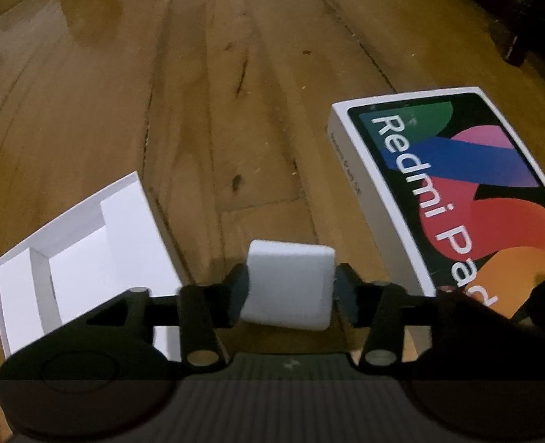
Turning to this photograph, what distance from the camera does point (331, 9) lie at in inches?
15.11

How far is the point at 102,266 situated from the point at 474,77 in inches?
18.78

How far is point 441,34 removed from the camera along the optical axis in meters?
0.362

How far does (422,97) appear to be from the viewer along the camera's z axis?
226 millimetres

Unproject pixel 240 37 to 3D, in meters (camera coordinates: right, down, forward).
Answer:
(-0.045, -0.240, 0.343)

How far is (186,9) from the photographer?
401mm

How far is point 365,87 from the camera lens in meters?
0.292

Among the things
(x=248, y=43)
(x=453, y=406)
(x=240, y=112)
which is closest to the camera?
(x=453, y=406)

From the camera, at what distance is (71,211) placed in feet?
0.646

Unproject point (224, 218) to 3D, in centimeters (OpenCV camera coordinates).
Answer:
(-3.6, -0.2, 22.7)

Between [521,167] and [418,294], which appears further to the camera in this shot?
[521,167]

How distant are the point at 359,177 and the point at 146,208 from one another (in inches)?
5.99

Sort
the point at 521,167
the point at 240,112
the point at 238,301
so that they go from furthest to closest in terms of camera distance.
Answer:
the point at 240,112 → the point at 521,167 → the point at 238,301

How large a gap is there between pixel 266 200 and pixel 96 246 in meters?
0.145

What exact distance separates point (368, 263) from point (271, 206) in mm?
84

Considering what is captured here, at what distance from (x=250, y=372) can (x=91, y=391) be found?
1.38 inches

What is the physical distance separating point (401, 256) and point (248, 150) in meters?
0.153

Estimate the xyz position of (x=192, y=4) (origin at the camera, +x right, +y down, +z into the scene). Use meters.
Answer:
(-0.144, -0.367, 0.409)

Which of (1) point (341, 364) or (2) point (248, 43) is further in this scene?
(2) point (248, 43)

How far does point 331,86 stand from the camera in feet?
0.960

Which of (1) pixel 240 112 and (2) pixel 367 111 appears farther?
(1) pixel 240 112

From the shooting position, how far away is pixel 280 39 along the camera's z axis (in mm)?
338

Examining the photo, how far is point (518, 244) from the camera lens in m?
0.162
